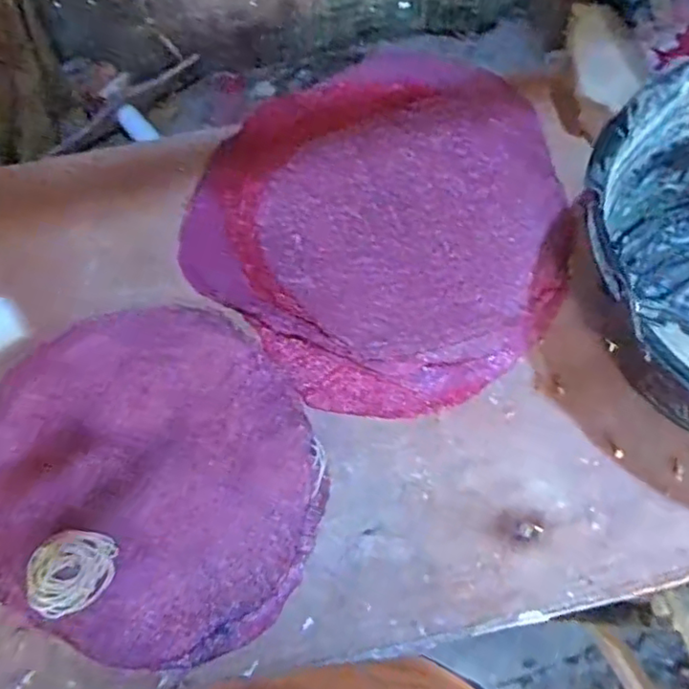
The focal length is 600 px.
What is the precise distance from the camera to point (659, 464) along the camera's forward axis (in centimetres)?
59.9

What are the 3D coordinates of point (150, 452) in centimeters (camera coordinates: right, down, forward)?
(-19.8, 11.0, 61.5)

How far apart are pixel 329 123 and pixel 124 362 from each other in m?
0.402

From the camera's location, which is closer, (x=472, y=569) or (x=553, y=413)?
(x=472, y=569)

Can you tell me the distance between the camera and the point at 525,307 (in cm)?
66.4

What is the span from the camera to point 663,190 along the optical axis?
0.693 m

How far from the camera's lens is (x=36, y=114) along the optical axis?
2.764 ft

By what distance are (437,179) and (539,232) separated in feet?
0.452

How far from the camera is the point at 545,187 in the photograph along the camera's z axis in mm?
726

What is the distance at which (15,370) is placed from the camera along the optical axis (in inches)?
25.73

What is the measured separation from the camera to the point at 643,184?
0.662 metres

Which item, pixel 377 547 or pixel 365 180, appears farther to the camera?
pixel 365 180

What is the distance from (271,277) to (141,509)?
11.07 inches

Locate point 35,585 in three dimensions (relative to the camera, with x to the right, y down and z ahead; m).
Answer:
(-0.286, 0.223, 0.556)

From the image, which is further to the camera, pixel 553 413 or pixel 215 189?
pixel 215 189

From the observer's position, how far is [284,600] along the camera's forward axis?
559 mm

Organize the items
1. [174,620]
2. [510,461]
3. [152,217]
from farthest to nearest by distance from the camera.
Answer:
[152,217], [510,461], [174,620]

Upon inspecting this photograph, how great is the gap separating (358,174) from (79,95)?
1.419 ft

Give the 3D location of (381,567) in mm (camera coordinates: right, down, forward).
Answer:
(35, 210, 566)

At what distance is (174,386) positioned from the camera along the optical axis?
2.115 feet

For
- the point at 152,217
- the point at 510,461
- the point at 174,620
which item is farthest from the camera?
the point at 152,217

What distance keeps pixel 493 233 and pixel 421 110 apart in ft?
0.693

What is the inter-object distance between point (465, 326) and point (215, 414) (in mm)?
285
